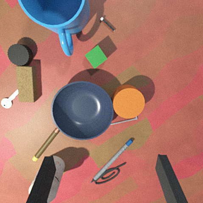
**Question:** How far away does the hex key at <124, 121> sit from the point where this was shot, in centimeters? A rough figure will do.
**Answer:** 35 centimeters

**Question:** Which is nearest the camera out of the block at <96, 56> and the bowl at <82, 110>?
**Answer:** The block

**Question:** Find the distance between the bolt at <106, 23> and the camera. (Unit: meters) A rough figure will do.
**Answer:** 0.29 meters

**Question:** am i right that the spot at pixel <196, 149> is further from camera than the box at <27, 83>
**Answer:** Yes

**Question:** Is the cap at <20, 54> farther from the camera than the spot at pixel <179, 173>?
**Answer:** No

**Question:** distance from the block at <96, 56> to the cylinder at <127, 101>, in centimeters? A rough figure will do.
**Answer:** 10 centimeters

